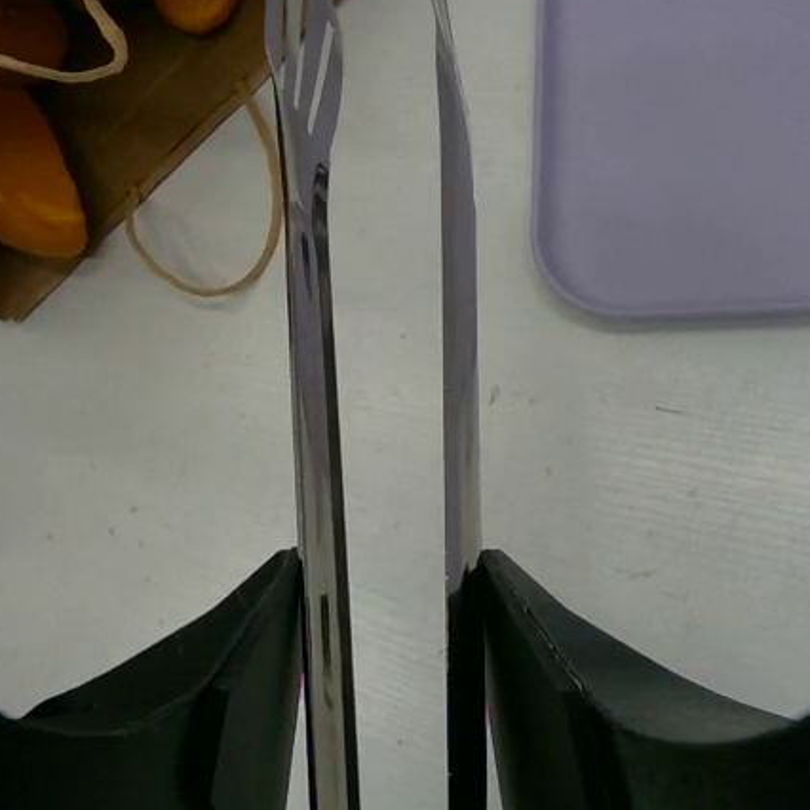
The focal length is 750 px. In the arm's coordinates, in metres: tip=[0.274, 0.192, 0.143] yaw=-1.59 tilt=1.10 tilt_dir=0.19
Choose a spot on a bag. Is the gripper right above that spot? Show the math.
Bag: pixel (130, 124)
Where the gripper would land: (531, 553)
Error right in the picture ≈ -0.189 m
Error up in the picture ≈ 0.210 m
Picture right, in the arm's axes = (cos(yaw), sin(yaw)) = (cos(-1.59), sin(-1.59)) = (-0.019, -1.000)
Picture up, in the arm's axes = (-sin(yaw), cos(yaw)) = (1.000, -0.019)
Move = error right × picture right + error up × picture up = -0.189 × (-0.019, -1.000) + 0.210 × (1.000, -0.019) = (0.214, 0.185) m
New position = tip + move = (0.274, 0.192) + (0.214, 0.185) = (0.488, 0.377) m
Distance to move = √(0.214² + 0.185²) = 0.283 m
Lined up (within 0.02 m)? 0.283 ≥ 0.02, so no
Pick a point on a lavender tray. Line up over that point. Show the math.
Lavender tray: pixel (765, 143)
Where the gripper would land: (531, 553)
Error right in the picture ≈ 0.088 m
Error up in the picture ≈ 0.142 m
Picture right, in the arm's axes = (cos(yaw), sin(yaw)) = (cos(-1.59), sin(-1.59)) = (-0.019, -1.000)
Picture up, in the arm's axes = (-sin(yaw), cos(yaw)) = (1.000, -0.019)
Move = error right × picture right + error up × picture up = 0.088 × (-0.019, -1.000) + 0.142 × (1.000, -0.019) = (0.140, -0.091) m
New position = tip + move = (0.274, 0.192) + (0.140, -0.091) = (0.414, 0.101) m
Distance to move = √(0.140² + (-0.091)²) = 0.167 m
Lined up already (within 0.02 m)? 0.167 ≥ 0.02, so no
